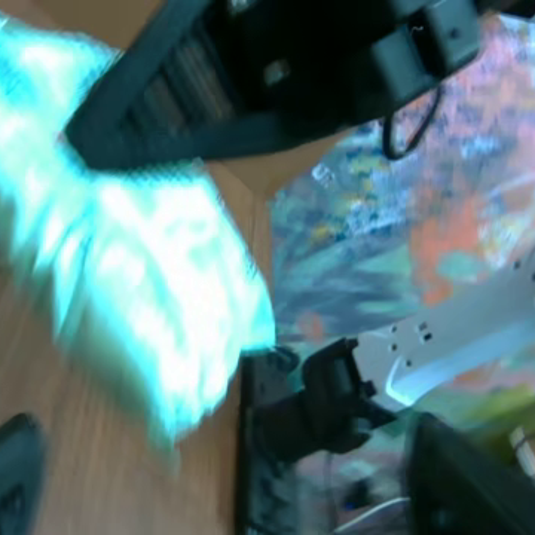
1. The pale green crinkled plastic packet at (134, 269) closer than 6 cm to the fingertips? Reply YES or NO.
YES.
